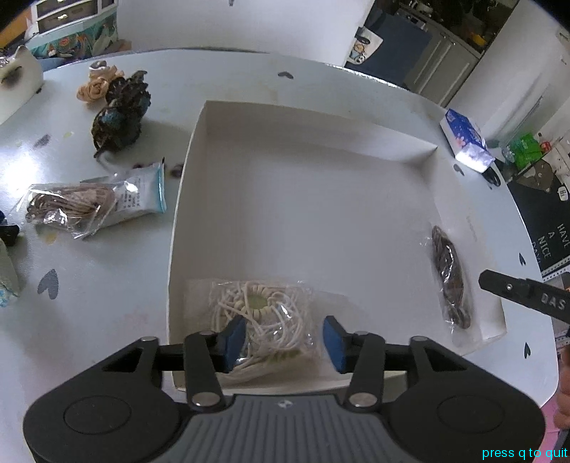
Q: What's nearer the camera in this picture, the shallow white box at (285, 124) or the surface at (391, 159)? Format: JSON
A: {"result": "shallow white box at (285, 124)"}
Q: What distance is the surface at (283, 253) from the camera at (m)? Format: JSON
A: {"result_m": 0.239}
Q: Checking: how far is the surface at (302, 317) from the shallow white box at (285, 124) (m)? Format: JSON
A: {"result_m": 0.218}
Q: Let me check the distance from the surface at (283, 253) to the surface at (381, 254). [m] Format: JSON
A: {"result_m": 0.105}
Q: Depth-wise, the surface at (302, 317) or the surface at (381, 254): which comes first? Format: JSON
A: {"result": "surface at (302, 317)"}
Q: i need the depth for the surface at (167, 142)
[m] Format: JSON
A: {"result_m": 0.266}
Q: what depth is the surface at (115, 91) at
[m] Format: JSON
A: {"result_m": 0.208}
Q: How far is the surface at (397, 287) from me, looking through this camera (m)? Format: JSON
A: {"result_m": 0.252}
